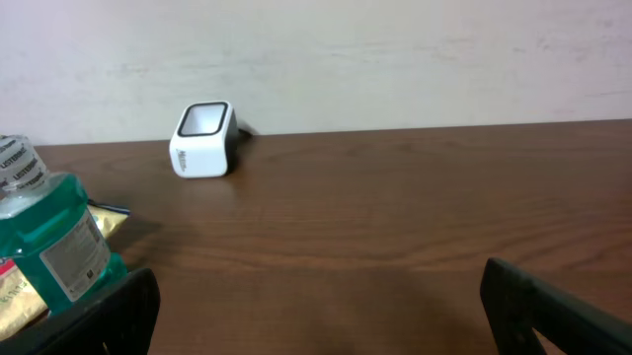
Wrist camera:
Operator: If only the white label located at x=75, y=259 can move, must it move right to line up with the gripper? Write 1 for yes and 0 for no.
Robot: 1
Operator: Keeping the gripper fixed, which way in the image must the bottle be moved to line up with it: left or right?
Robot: right
